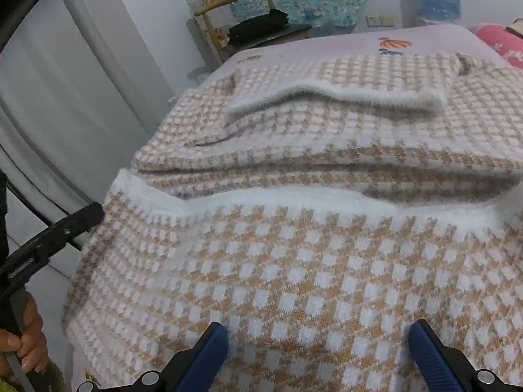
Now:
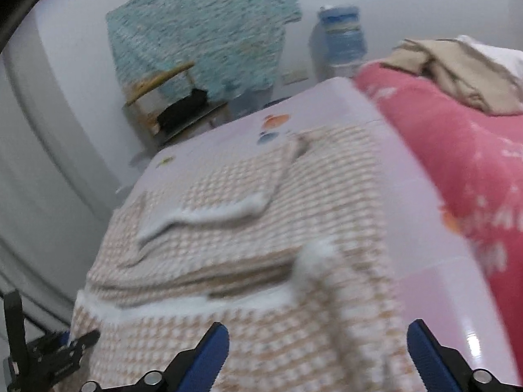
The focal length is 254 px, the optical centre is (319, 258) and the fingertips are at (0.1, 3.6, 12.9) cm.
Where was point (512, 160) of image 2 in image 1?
out of view
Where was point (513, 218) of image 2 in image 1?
out of view
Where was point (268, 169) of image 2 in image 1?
[437, 72]
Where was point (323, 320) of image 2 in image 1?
out of view
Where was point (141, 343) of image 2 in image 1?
[234, 246]
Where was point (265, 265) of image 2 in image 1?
[472, 169]
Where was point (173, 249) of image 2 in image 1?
[298, 123]
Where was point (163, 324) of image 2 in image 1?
[287, 220]
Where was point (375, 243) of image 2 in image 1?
out of view
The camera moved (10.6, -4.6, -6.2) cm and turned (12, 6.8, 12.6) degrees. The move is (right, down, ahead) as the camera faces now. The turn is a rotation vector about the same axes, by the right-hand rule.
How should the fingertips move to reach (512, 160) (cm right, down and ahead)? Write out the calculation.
In image 1: out of view, so can't triangulate
Depth by eye ≈ 20.3 cm
Right of the camera ≈ 21.3 cm
Down from the camera ≈ -10.8 cm
From the fingertips = (right, down, depth) - fingertips = (21.3, -10.8, 20.3) - (0.1, 3.6, 12.9) = (21.2, -14.4, 7.4) cm
Would the fingertips close on that exact spot? no
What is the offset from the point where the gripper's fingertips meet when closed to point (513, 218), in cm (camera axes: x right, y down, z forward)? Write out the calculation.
In image 1: out of view, so can't triangulate
Depth by eye ≈ 17.2 cm
Right of the camera ≈ 17.0 cm
Down from the camera ≈ -3.6 cm
From the fingertips = (right, down, depth) - fingertips = (17.0, -3.6, 17.2) - (0.1, 3.6, 12.9) = (16.9, -7.2, 4.3) cm
Would the fingertips close on that exact spot? no
